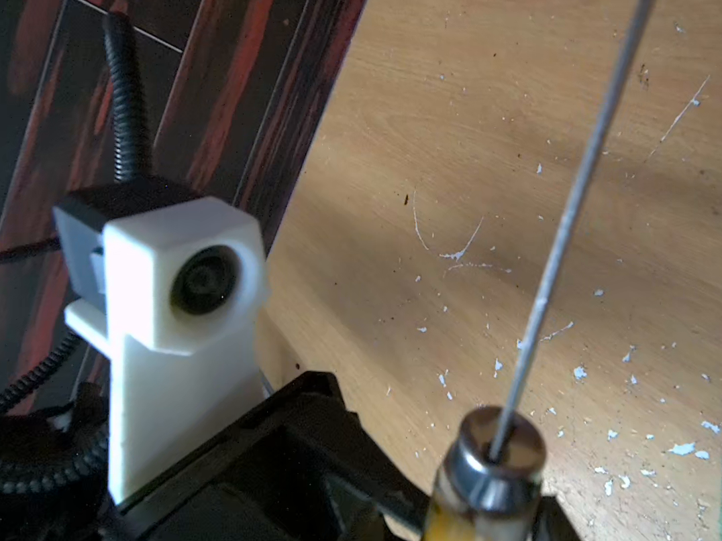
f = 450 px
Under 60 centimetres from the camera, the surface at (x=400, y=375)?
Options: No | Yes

Yes

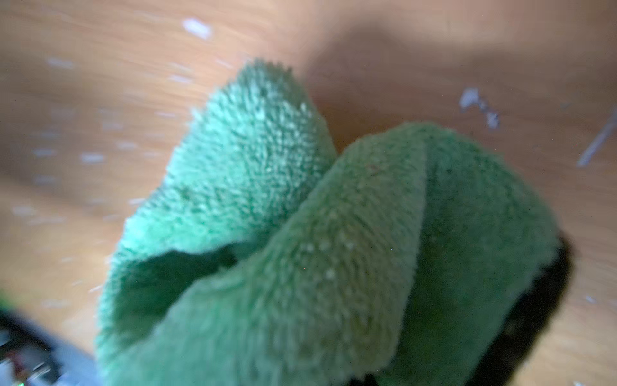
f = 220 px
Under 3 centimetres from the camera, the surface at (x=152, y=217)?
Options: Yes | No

No

